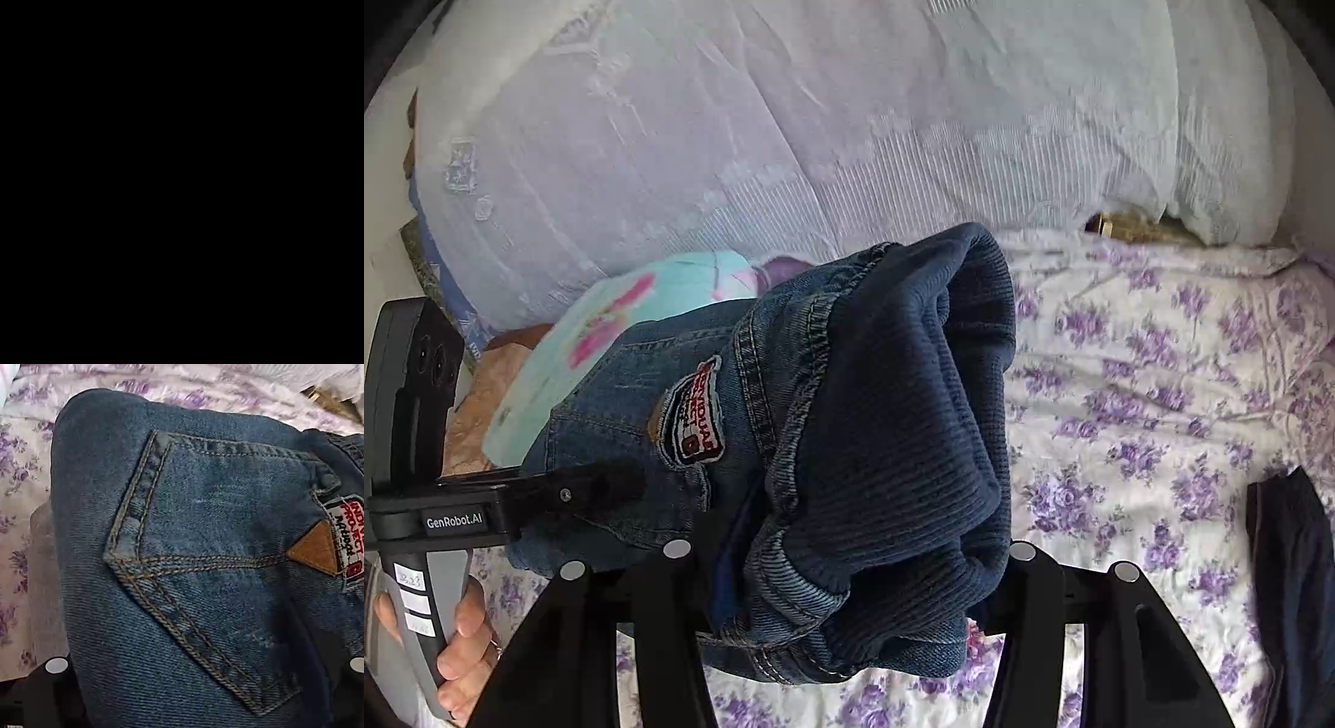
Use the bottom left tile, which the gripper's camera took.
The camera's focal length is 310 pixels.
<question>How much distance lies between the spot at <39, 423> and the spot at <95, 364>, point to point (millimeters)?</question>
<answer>About 125 millimeters</answer>
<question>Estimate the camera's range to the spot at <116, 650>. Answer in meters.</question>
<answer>About 0.074 meters</answer>
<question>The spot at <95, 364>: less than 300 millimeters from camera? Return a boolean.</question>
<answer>False</answer>
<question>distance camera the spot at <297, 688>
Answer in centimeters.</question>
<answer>About 8.9 centimeters</answer>
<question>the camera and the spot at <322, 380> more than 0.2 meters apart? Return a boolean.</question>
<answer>True</answer>
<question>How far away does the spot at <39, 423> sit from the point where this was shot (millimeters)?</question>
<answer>About 343 millimeters</answer>
